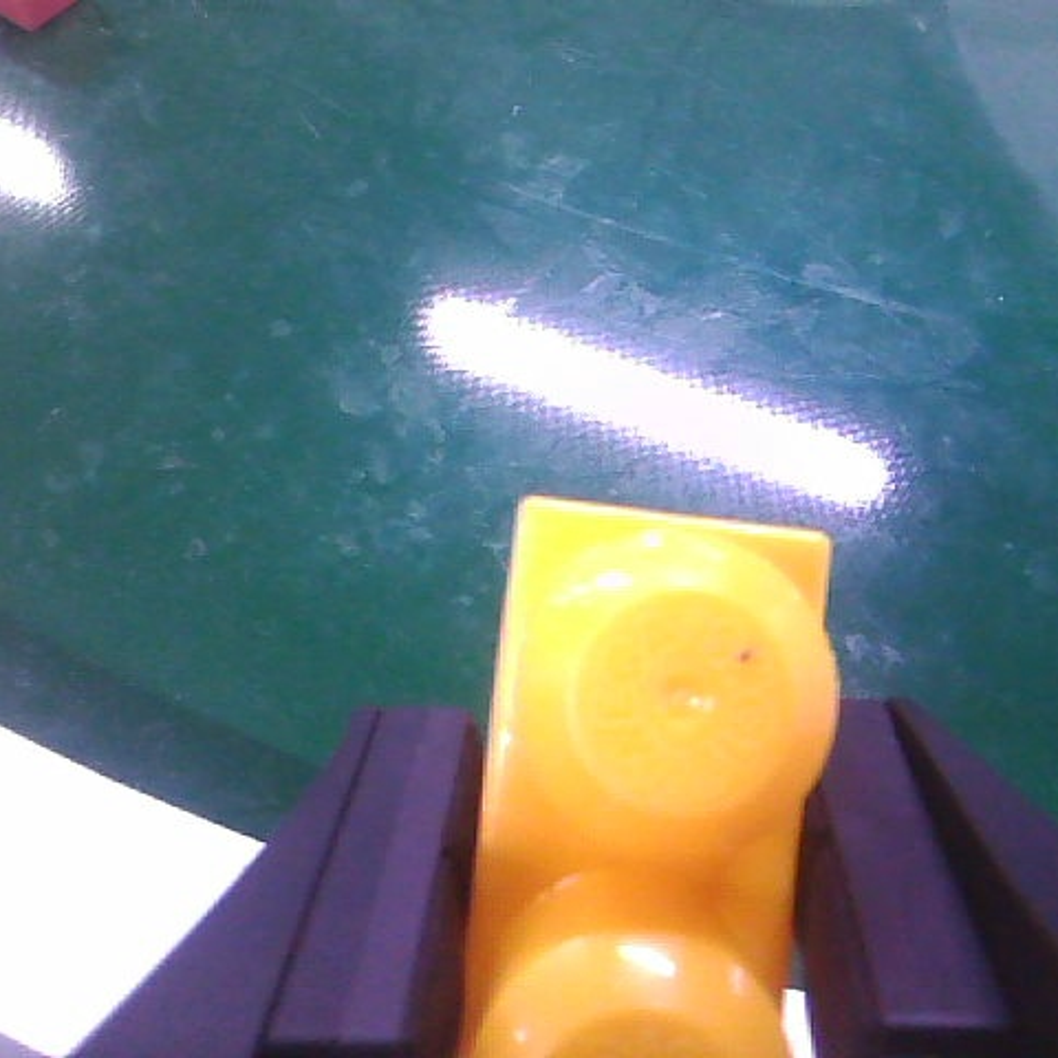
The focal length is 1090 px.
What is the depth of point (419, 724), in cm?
10.7
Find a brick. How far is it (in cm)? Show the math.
Location: (666, 706)
Edge pixels: (483, 774), (803, 811)
Size in pixels = sqrt((803 - 483)**2 + (811 - 774)**2) = 322 px
Real size ~ 3.0 cm
Depth = focal length * real size / size in pixels = 1090 * 3.0 / 322 = 10.2 cm
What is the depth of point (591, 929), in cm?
9.0
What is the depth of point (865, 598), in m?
0.370
